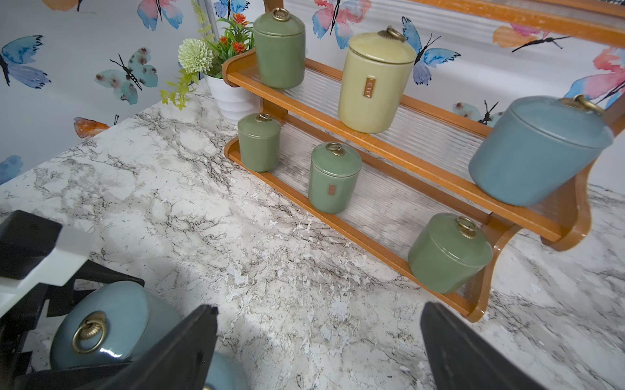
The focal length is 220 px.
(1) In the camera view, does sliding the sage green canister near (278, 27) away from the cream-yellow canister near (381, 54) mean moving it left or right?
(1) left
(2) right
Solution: 1
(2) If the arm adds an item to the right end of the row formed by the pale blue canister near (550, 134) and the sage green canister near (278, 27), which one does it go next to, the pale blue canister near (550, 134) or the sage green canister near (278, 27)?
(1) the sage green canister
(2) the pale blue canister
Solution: 2
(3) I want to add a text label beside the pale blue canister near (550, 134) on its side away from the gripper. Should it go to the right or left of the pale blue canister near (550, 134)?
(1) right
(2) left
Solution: 1
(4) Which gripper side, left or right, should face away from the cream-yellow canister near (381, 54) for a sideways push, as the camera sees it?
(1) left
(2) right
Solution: 1
